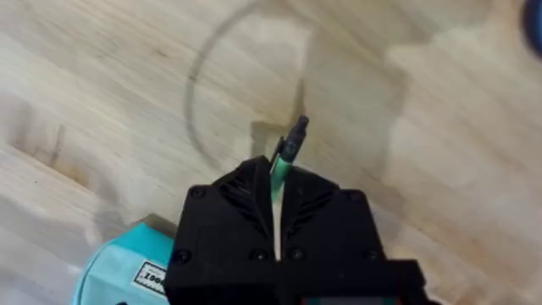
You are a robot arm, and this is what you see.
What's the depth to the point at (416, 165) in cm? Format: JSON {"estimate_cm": 25.9}
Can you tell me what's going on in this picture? A black robotic gripper holds a green and black pen above a light wooden surface, with a turquoise object with a white label off to one side.
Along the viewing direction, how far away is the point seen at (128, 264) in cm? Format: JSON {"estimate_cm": 25.6}
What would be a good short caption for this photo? Gripper holding a green pen
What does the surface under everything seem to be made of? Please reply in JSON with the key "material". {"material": "wood"}
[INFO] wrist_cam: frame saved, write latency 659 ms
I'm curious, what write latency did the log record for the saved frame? 659 ms
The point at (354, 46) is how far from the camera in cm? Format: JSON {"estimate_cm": 23.2}
